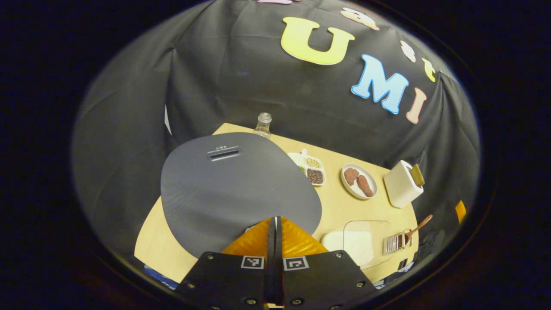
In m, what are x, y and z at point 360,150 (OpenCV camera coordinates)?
(0.573, -0.067, 0.808)

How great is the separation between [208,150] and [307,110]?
1.895ft

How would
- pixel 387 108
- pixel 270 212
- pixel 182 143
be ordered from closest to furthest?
pixel 270 212 → pixel 387 108 → pixel 182 143

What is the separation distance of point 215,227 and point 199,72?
0.746 meters

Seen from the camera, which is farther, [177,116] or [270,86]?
[177,116]

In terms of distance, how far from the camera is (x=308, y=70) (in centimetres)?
49.5

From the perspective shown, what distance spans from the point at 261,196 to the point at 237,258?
11.6 cm

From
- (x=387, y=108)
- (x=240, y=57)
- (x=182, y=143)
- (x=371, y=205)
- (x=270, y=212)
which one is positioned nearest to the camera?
(x=270, y=212)

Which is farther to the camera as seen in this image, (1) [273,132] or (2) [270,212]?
(1) [273,132]

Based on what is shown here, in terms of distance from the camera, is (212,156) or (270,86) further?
(270,86)

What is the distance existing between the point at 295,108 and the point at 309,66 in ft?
0.856

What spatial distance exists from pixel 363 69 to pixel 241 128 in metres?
0.765

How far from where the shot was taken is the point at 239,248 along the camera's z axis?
8.4cm

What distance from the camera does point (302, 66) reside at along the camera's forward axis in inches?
18.98

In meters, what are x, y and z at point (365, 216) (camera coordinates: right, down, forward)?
(0.378, 0.277, 0.445)

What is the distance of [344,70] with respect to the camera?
1.555 feet

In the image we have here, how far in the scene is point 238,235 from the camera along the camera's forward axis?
5.31 inches

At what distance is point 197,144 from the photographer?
0.206 m

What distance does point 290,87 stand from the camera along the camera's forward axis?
1.845 ft

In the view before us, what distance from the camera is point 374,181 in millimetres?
595

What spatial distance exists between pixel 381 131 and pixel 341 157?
1.196 ft

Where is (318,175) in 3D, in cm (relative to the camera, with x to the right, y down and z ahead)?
(18.1, 7.7, 56.6)

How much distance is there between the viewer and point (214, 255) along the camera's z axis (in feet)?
0.206
